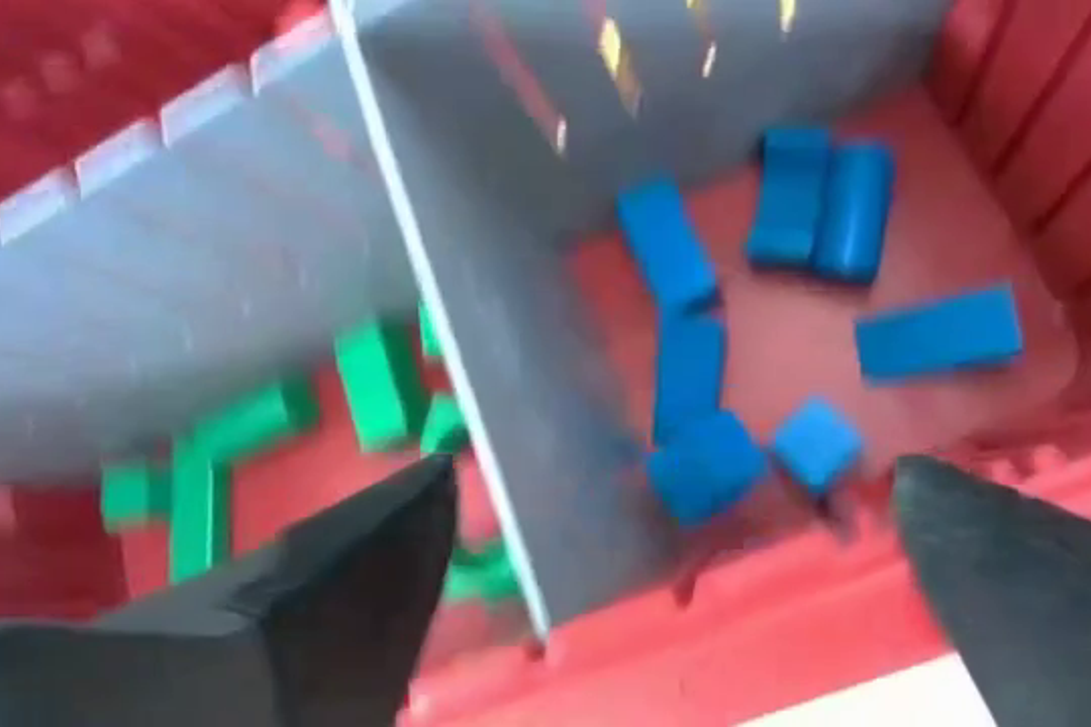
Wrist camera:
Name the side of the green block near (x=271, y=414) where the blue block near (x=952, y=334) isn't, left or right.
Left.
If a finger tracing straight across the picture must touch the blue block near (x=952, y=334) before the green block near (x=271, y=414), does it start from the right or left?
Right.
